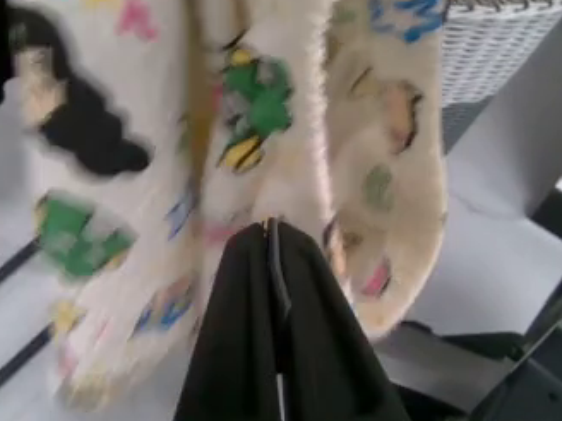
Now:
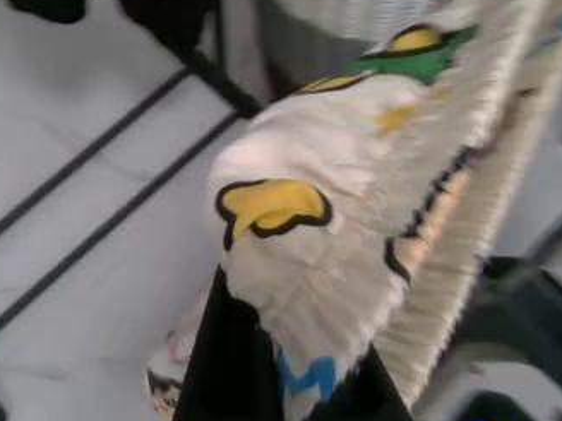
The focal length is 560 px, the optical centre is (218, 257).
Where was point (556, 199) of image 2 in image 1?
[531, 277]
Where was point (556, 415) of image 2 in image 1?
out of view
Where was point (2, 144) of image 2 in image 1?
out of view
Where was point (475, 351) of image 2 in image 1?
out of view
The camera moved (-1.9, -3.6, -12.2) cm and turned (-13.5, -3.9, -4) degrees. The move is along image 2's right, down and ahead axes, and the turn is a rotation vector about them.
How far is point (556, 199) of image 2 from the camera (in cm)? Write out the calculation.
Same point in image 1: (531, 277)
Lens distortion: small
Corrected for the turn = (531, 277) rotated by (13.5, 3.9, 4) degrees = (591, 166)
Disparity in x = 591 - 556 = 35 px
Pixels from centre = 591 - 218 = 373 px
Depth = (focal length · move right - pixels from centre · move ahead) / disparity = (560 · (-1.9) - 373 · (-12.2)) / 35 = (-1064 - (-4550.6)) / 35 = 3486.6 / 35 = 99.6 cm
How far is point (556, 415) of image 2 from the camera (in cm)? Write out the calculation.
Same point in image 1: out of view, so can't triangulate
Depth ≈ 44.1 cm
